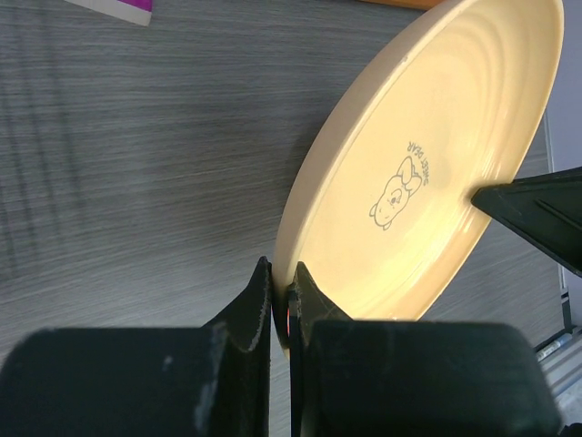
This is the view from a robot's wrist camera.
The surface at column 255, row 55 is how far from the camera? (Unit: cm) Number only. 33.4
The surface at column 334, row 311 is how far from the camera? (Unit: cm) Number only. 8.7
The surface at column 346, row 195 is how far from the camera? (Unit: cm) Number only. 16.2
